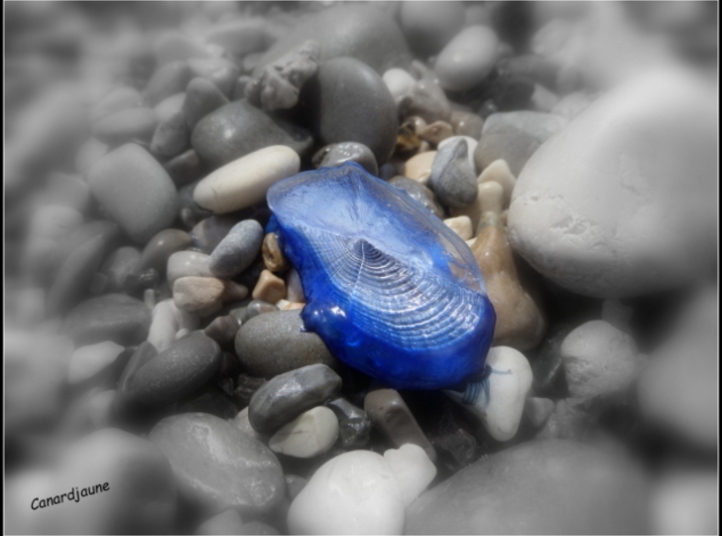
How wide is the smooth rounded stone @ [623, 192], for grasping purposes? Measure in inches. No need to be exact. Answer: About 2 in
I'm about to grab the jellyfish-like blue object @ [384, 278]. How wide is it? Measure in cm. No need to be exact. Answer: About 3 cm
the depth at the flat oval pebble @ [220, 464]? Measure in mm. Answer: About 106 mm
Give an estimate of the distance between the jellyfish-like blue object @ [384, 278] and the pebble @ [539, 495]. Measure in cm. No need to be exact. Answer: About 5 cm
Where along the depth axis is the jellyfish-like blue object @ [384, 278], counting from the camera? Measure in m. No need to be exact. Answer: About 0.12 m
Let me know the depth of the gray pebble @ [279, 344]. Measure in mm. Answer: About 117 mm
